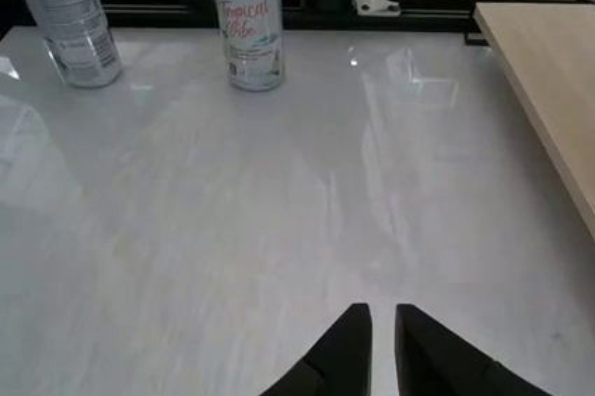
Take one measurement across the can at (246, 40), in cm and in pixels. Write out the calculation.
True size: about 5.3 cm
Edge pixels: (224, 42), (282, 38)
Apparent size = sqrt((282 - 224)^2 + (42 - 38)^2) = 58 px
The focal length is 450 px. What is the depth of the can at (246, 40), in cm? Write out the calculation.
Distance = focal length * true size / apparent size = 450 * 5.3 / 58 = 41.1 cm
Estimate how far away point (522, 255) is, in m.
0.33
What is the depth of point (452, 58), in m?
0.50
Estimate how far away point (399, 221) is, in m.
0.34
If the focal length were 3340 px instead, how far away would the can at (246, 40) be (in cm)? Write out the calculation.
Distance = focal length * true size / apparent size = 3340 * 5.3 / 58 = 305.2 cm
